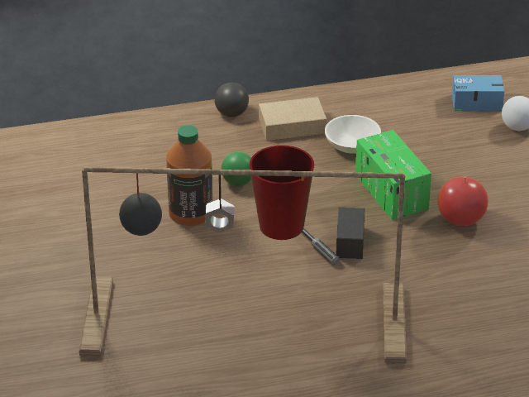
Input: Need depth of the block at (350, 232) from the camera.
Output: 8.4 ft
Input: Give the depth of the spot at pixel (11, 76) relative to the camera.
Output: 15.1 ft
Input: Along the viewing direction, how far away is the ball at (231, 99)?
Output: 9.3 ft
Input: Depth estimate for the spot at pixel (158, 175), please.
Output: 9.0 ft
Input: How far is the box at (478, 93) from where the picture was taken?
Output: 9.4 ft
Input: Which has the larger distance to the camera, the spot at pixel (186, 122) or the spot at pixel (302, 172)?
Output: the spot at pixel (186, 122)
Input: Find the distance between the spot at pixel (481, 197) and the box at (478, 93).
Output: 1.0 ft
